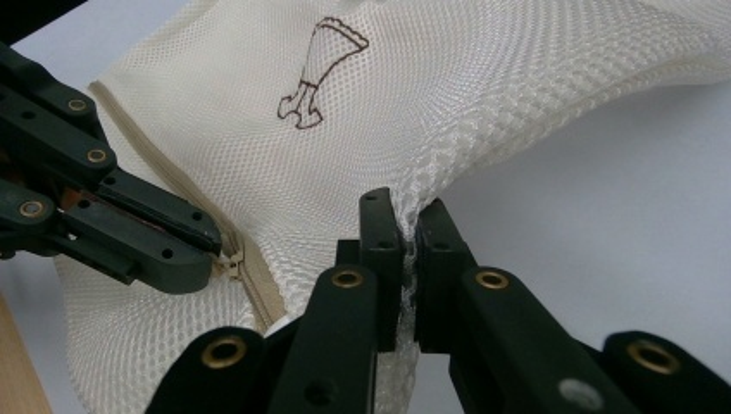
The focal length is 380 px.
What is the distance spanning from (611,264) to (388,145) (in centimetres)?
12.2

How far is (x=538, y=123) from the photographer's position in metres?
0.112

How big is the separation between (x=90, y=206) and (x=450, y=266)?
0.117 meters

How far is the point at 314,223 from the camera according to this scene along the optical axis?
0.684 feet

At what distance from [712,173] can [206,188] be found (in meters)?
0.275

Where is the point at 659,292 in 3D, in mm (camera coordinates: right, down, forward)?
(125, 36, 158)

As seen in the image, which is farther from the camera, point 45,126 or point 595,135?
point 595,135

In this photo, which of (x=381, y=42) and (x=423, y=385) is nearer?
(x=423, y=385)

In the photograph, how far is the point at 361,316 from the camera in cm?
6.2

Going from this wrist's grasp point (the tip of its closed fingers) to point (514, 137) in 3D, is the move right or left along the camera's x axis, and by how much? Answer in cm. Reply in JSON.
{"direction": "right", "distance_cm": 3.6}

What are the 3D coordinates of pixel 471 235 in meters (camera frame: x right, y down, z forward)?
(0.053, 0.014, 0.186)

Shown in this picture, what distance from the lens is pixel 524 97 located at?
10.8 centimetres

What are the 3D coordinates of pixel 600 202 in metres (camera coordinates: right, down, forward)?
(0.115, -0.002, 0.182)

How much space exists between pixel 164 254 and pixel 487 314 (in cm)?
10.6

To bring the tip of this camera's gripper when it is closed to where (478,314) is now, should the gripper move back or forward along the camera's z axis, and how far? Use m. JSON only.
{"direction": "back", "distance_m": 0.048}

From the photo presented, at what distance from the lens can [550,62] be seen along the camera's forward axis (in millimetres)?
119

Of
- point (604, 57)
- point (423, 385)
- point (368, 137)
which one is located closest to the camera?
point (604, 57)

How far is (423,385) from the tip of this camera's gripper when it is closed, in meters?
0.084

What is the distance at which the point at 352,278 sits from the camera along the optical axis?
0.241 feet

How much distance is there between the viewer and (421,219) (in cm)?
9.3

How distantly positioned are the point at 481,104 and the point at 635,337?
0.077 m

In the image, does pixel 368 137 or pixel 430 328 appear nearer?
pixel 430 328

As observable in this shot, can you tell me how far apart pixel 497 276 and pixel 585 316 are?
0.115 meters

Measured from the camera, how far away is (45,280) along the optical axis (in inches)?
9.65

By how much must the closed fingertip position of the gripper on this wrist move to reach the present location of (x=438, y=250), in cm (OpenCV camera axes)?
(0.7, 0.3, -3.4)

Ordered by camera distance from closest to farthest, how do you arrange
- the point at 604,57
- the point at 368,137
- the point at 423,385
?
the point at 604,57
the point at 423,385
the point at 368,137

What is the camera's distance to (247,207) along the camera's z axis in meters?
0.224
